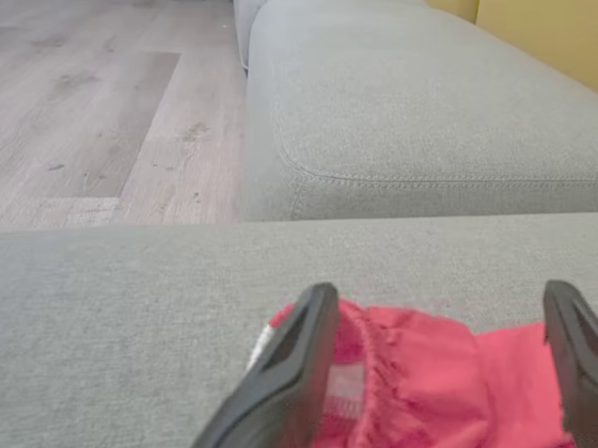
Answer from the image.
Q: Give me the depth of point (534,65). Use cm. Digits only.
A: 84.3
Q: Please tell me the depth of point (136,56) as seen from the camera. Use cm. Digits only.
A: 213.3
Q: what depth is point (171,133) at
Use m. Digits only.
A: 1.470
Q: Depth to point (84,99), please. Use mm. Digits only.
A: 1674
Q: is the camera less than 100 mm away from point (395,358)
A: No.
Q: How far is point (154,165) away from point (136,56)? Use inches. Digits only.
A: 39.4
